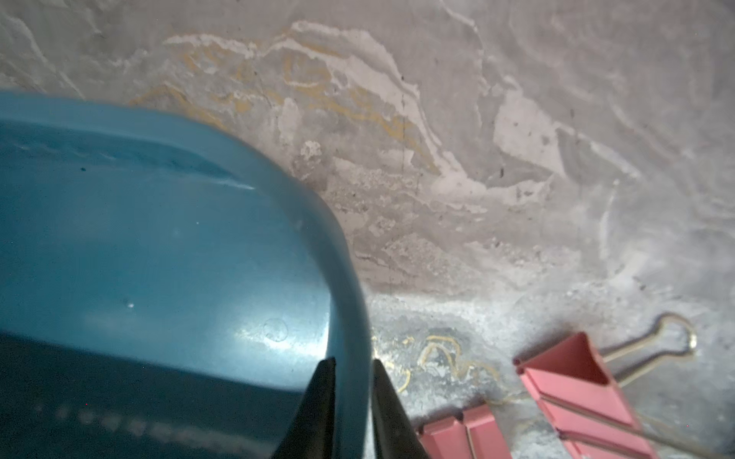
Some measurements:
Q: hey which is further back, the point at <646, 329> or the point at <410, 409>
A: the point at <646, 329>
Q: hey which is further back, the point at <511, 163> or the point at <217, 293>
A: the point at <217, 293>
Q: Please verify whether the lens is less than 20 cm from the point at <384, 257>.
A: yes
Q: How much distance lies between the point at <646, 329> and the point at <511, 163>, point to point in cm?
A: 9 cm
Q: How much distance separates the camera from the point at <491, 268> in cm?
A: 11 cm
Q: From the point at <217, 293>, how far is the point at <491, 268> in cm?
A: 13 cm
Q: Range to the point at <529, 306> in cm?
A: 11 cm
